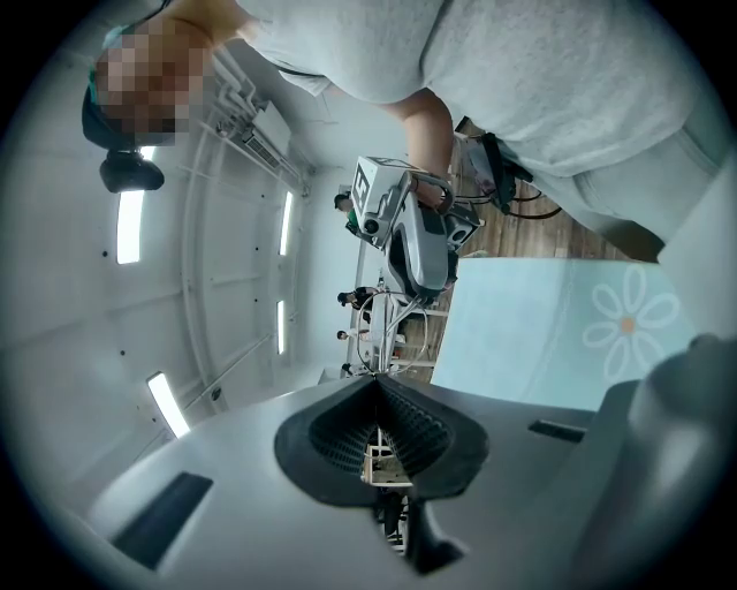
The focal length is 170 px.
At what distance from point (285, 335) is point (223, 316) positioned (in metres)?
2.131

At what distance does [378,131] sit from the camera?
9.382ft

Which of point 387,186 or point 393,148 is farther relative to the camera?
point 393,148

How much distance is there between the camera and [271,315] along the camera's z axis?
4.082 metres

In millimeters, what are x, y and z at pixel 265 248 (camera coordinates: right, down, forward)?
(-2537, -1061, 3692)

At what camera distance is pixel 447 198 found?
16.5 cm

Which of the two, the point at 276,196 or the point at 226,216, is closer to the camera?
the point at 226,216

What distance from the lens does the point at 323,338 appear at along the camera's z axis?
502.7cm

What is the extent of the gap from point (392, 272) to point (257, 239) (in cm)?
423.2

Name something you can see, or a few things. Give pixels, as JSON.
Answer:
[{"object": "wire", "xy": [384, 342]}]

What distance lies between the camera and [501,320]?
0.380 metres

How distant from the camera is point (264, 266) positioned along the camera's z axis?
3.770 metres

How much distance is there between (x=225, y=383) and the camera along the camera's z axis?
2.559 m

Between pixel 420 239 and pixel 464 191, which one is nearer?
pixel 420 239

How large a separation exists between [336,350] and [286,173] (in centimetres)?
504.5

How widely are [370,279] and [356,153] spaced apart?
3.346m

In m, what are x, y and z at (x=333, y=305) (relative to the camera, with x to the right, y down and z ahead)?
(-1.106, 0.380, 4.896)

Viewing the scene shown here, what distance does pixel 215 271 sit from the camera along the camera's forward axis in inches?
93.44
